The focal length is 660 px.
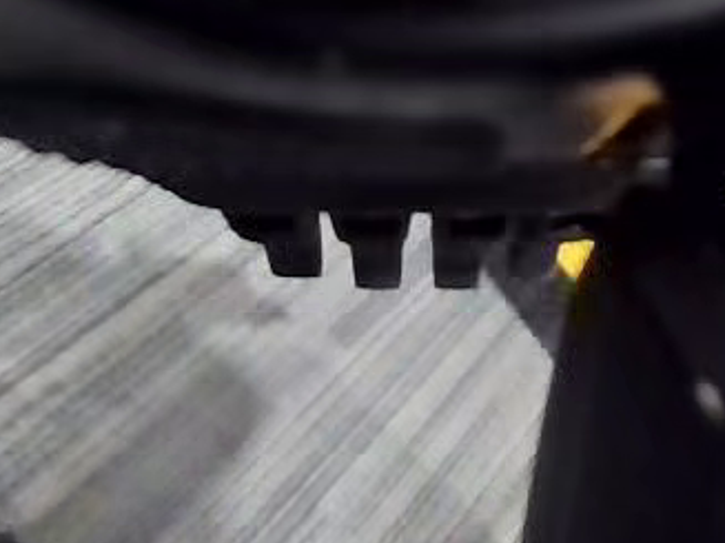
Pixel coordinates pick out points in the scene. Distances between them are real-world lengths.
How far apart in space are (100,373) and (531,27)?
23.47 inches

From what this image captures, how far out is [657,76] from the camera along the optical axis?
0.157ft

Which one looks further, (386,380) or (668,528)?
(386,380)

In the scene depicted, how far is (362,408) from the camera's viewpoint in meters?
0.662

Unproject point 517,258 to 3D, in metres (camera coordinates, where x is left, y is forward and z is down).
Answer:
(-0.030, 0.124, -0.002)

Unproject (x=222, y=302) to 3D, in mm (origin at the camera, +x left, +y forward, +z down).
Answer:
(131, 632, 31)

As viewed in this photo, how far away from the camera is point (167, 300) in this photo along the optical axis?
61.4 centimetres

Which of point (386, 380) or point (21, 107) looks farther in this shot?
point (386, 380)

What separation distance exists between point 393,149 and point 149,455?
58.5cm

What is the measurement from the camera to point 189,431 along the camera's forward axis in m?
0.598

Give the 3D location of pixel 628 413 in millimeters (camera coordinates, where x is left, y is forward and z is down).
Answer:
(-22, 52, 12)

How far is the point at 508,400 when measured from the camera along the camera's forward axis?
733 mm

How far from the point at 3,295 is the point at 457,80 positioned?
604 millimetres

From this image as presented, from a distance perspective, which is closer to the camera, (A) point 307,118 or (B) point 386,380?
(A) point 307,118

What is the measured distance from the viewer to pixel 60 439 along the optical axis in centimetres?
56.1

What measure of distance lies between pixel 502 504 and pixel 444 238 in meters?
0.654

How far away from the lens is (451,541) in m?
0.672

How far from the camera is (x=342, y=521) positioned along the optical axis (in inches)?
24.87

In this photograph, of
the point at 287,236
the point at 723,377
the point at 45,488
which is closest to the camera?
the point at 723,377

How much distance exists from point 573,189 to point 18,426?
59.1 centimetres

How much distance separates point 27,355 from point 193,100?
23.00 inches

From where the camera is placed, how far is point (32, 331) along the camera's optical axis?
1.877 ft

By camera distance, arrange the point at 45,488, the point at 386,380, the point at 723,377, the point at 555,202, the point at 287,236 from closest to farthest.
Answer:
the point at 723,377, the point at 555,202, the point at 287,236, the point at 45,488, the point at 386,380
